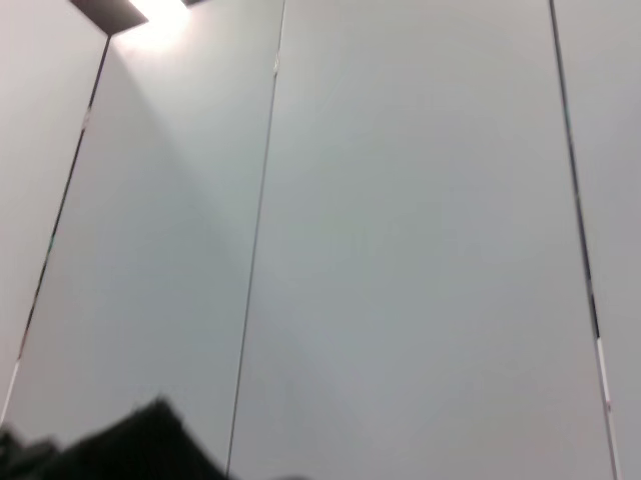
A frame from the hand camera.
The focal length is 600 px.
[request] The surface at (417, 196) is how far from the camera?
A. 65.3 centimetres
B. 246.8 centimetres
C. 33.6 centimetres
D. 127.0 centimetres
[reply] A
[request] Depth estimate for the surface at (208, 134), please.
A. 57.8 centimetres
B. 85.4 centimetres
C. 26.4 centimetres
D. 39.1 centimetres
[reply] B
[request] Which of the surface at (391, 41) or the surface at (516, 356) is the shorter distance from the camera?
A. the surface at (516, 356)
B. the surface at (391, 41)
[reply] A
